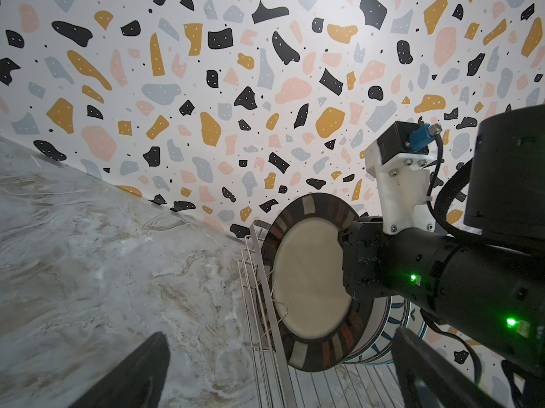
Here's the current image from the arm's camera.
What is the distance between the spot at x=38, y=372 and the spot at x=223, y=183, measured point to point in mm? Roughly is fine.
384
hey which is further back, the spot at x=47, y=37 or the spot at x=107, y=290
spot at x=47, y=37
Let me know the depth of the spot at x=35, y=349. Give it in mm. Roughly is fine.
219
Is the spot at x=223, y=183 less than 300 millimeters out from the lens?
No
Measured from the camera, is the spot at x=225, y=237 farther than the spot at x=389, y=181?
Yes
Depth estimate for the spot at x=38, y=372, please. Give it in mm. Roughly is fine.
207
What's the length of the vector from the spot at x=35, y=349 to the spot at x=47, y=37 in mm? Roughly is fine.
417
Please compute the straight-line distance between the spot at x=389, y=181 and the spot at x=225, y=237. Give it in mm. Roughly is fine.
408
